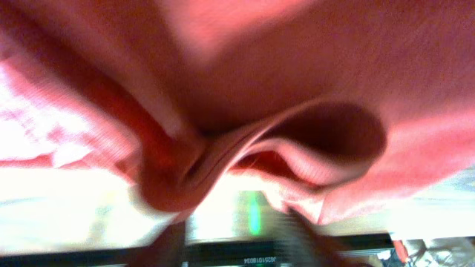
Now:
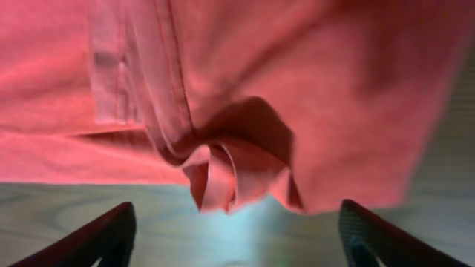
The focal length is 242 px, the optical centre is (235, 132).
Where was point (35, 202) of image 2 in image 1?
out of view
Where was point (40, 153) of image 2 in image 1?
out of view
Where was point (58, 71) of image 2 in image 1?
out of view
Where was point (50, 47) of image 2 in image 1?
out of view
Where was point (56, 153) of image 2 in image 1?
out of view
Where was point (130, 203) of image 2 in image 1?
on the gripper
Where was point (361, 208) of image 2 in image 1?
on the gripper
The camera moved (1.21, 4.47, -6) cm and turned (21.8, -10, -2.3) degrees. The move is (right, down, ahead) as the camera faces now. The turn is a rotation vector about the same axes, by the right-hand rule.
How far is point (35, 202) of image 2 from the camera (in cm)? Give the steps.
Match in image 1: out of view, so can't triangulate
Depth by eye ≈ 23.8 cm
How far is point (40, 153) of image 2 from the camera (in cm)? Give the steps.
Match in image 1: out of view, so can't triangulate
Depth by eye ≈ 18.7 cm
